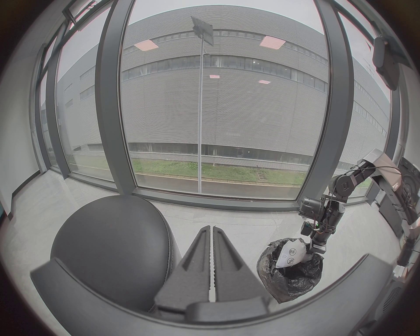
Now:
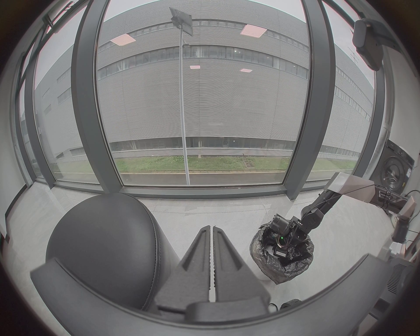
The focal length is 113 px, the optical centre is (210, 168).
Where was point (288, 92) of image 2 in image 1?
[305, 105]
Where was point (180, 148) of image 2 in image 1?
[195, 154]
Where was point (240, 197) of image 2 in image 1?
[250, 209]
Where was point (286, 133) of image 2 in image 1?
[302, 147]
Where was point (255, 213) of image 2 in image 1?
[264, 227]
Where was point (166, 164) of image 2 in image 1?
[180, 169]
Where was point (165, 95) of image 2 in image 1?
[184, 102]
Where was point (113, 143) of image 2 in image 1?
[131, 143]
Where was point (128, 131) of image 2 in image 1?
[146, 134]
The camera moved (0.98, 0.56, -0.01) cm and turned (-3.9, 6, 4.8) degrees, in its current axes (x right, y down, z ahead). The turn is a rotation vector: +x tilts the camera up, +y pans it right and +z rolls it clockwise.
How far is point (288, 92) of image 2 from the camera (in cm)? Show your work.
Same point in image 1: (305, 105)
Lens distortion: too large to triangulate
Estimated depth ≈ 53.7 cm
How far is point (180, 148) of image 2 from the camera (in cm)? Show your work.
Same point in image 1: (195, 154)
Lens distortion: small
Without the rotation = (195, 154) rotated by (3.9, -6, -4.8) degrees = (181, 148)
Shift in x = 181 - 180 = 1 px, too small to triangulate
Estimated depth ≈ 70.0 cm
